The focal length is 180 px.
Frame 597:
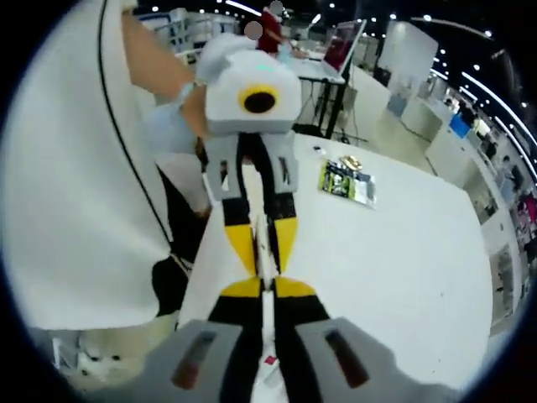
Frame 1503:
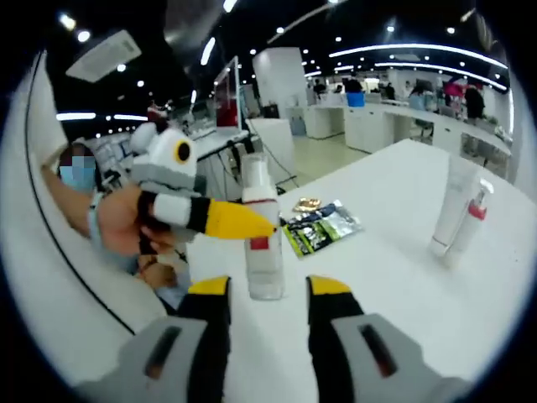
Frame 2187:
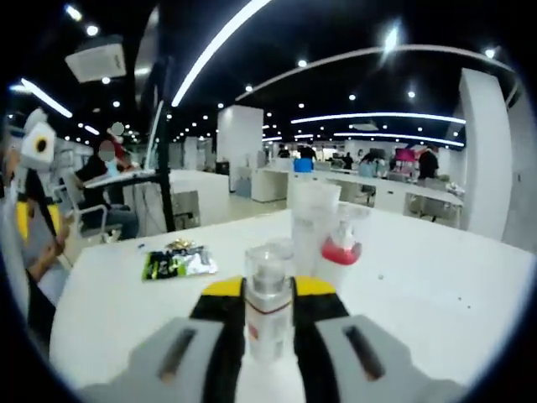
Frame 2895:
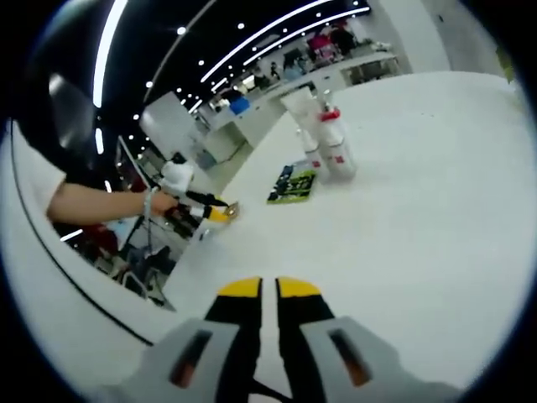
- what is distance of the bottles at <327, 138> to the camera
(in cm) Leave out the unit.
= 28.1
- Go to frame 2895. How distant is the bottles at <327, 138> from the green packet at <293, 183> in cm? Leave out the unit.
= 15.5
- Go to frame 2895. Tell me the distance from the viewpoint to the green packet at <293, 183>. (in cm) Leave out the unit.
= 41.3
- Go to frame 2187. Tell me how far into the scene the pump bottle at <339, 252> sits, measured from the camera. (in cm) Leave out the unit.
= 14.9
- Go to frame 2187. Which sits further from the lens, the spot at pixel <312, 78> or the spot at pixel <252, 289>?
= spot at pixel <312, 78>
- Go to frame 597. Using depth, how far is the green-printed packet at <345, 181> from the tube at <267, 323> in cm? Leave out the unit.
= 36.6
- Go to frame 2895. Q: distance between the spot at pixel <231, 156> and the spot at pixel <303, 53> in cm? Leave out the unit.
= 366.8
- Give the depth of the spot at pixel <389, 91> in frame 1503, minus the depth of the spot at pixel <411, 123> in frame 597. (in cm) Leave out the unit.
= 126.1
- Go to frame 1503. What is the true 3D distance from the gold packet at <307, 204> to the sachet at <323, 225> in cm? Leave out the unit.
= 9.2
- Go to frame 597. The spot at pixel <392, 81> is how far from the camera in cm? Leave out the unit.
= 255.2
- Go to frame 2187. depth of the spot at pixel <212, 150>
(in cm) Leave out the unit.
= 517.4
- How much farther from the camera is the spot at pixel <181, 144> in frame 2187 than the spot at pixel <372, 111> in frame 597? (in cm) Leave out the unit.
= 340.3
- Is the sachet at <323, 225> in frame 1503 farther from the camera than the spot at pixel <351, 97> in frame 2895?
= no
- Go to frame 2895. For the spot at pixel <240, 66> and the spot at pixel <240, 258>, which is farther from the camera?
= spot at pixel <240, 66>
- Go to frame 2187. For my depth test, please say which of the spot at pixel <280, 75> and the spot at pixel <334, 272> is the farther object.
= spot at pixel <280, 75>
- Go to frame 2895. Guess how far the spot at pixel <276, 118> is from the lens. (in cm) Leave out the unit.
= 247.6
